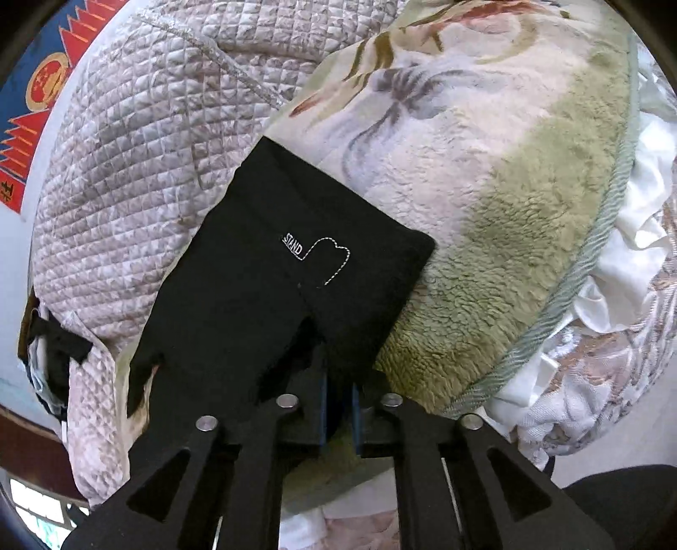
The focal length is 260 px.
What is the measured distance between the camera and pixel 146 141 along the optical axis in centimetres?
33.1

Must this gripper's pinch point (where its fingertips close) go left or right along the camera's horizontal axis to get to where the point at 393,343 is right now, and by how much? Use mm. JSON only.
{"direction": "right", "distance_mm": 27}

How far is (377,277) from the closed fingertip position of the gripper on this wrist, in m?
0.044

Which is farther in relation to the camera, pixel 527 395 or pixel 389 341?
pixel 389 341

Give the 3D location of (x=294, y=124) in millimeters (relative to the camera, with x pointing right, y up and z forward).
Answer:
(-56, 211, 297)

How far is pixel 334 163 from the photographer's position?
0.672 ft

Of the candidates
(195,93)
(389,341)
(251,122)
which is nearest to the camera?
(389,341)

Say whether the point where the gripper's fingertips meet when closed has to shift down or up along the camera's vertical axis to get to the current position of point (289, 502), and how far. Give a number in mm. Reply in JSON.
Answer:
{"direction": "down", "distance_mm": 105}

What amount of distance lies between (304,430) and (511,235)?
10.7 centimetres

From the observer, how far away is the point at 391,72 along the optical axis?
0.653ft

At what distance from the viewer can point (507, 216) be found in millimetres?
91

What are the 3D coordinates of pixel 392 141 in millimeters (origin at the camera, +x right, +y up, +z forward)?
(38, 97, 156)

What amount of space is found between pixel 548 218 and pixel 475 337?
0.060 meters

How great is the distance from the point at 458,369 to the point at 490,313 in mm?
28

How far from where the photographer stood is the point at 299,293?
166mm

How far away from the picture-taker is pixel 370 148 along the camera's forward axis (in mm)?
171

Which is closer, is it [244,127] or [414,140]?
[414,140]

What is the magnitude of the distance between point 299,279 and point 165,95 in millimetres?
442

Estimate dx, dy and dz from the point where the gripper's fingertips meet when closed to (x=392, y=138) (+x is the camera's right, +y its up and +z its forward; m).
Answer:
(0.038, 0.137, 0.029)

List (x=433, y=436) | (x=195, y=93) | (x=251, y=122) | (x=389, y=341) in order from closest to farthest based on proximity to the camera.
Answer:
(x=433, y=436) < (x=389, y=341) < (x=195, y=93) < (x=251, y=122)

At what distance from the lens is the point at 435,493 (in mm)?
42

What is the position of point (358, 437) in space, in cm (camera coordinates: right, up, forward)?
(0.7, -4.7, 6.9)

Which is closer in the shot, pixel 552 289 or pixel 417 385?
pixel 552 289

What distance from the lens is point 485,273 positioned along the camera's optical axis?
99 millimetres

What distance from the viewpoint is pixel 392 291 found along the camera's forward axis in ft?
0.409

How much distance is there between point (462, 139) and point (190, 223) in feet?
1.700

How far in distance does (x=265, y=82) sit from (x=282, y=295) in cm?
45.0
